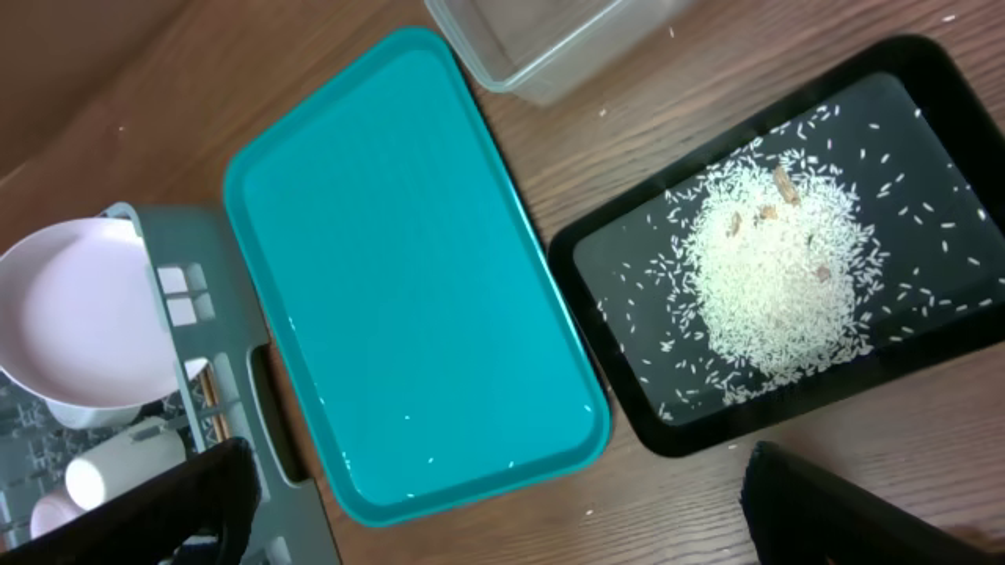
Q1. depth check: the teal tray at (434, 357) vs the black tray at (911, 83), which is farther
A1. the teal tray

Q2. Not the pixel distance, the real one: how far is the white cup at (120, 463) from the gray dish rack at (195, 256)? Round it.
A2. about 9 inches

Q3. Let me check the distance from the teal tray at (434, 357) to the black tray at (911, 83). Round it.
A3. about 16 inches

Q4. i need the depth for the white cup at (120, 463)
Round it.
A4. about 20 inches

